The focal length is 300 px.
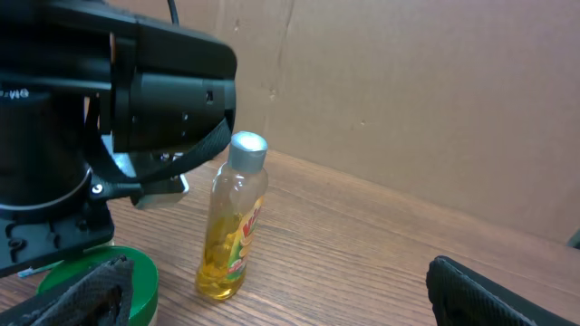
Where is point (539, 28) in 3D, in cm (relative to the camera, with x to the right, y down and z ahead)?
(41.0, -21.7, 47.4)

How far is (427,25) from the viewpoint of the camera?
505 mm

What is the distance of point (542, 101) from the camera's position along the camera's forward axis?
0.510 metres

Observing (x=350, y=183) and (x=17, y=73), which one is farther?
(x=350, y=183)

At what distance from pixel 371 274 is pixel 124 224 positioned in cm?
30.8

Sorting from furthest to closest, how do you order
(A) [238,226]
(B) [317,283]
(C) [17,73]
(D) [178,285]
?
1. (B) [317,283]
2. (D) [178,285]
3. (A) [238,226]
4. (C) [17,73]

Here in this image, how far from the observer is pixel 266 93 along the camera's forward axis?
2.007 ft

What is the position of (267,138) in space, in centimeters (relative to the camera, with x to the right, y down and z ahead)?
(-4.3, -5.2, 64.8)

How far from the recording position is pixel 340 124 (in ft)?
1.973

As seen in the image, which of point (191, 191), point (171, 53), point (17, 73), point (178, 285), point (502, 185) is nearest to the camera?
point (17, 73)

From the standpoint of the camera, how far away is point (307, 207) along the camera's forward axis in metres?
0.478

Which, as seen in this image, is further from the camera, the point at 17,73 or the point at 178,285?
the point at 178,285

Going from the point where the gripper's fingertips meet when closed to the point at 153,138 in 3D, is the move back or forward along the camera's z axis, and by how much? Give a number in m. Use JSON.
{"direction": "forward", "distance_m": 0.049}

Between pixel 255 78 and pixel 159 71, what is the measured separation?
484 millimetres

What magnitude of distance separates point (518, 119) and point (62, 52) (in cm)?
65.6

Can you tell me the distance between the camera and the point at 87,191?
183 millimetres

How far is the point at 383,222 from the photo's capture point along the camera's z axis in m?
0.496

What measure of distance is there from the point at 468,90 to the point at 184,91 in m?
0.547

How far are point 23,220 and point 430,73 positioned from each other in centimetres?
58.3

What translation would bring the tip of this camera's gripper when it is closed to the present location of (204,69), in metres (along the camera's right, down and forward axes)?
(-0.042, -0.081, 0.053)

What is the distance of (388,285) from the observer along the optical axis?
1.194 feet

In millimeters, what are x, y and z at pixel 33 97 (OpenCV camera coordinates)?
(-99, -25, 113)

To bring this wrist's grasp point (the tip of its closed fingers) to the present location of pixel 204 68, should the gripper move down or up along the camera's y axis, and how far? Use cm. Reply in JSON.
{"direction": "up", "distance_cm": 8.2}

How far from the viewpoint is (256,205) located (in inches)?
9.97

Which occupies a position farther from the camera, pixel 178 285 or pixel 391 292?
pixel 391 292

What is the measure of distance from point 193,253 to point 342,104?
0.397m

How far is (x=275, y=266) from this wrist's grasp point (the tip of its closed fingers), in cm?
26.6
